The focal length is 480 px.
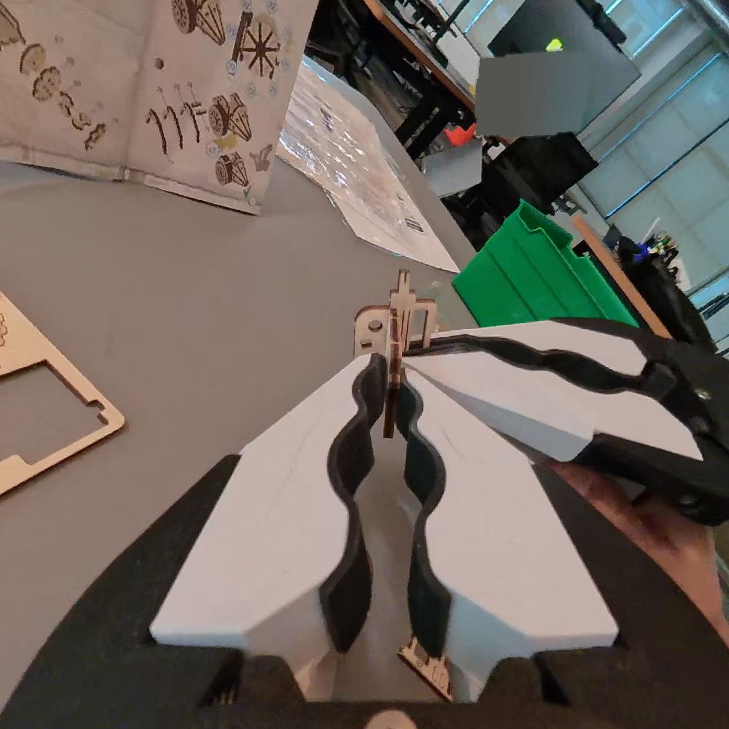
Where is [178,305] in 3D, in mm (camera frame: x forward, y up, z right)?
(225, 24, -81)

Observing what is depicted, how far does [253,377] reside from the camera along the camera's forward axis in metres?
0.228

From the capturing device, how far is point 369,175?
531 mm

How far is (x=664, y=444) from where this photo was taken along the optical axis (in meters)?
0.144

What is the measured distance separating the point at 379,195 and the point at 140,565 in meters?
0.486

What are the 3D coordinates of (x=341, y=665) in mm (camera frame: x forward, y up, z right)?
(165, -109, -8)

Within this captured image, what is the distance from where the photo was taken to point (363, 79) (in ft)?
14.486

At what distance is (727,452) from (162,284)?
0.760ft

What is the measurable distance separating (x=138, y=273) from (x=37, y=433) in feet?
0.302

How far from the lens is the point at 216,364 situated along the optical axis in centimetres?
21.7

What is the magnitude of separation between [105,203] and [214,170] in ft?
0.227

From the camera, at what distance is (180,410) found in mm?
189

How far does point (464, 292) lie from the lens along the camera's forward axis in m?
0.497

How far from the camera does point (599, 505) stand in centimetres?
16.3

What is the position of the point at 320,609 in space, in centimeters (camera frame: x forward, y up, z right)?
(6.5, -3.5, -0.6)

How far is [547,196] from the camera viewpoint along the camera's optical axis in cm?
318.8
